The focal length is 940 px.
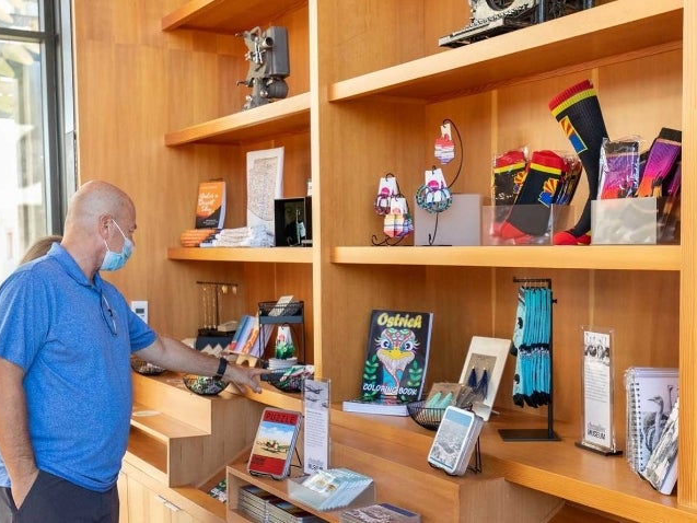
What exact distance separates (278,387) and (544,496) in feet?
4.44

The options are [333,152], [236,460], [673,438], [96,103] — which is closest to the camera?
[673,438]

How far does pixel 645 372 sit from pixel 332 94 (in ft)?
4.97

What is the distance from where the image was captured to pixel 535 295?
2.56 meters

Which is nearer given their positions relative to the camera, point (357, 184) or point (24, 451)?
point (24, 451)

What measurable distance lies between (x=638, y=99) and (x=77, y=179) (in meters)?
3.15

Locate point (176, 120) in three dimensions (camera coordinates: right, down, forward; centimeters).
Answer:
(-87, -72, 478)

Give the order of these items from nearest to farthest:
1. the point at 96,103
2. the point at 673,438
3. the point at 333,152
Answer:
the point at 673,438, the point at 333,152, the point at 96,103

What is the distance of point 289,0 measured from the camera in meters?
4.24

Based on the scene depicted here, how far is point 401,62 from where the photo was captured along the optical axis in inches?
131

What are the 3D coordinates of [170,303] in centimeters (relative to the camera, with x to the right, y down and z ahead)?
(-91, 21, 479)

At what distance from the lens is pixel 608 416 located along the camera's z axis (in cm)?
234

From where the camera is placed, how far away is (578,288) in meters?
2.74

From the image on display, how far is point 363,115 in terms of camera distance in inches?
129

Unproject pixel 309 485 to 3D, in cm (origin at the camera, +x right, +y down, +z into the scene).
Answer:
(-11, 65, 273)

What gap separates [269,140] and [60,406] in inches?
82.4

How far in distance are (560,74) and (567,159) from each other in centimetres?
34

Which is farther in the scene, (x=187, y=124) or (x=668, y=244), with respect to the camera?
(x=187, y=124)

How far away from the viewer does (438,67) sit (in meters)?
2.67

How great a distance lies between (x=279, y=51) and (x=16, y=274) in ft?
5.38

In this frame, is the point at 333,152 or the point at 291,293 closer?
the point at 333,152

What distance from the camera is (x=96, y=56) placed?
4605 mm

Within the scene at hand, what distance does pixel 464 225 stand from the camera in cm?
294
